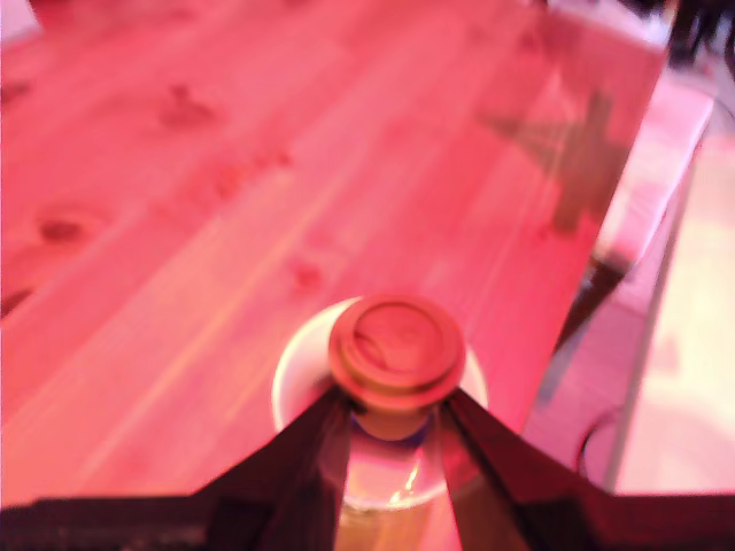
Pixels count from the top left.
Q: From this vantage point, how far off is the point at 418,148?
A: approx. 39.7 centimetres
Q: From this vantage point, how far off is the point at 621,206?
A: approx. 72.6 centimetres
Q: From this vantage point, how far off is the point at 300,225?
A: approx. 34.2 centimetres
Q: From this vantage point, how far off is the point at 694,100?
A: approx. 89.5 centimetres
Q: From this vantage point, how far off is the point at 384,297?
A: approx. 12.3 centimetres
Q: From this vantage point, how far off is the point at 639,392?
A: approx. 28.8 centimetres
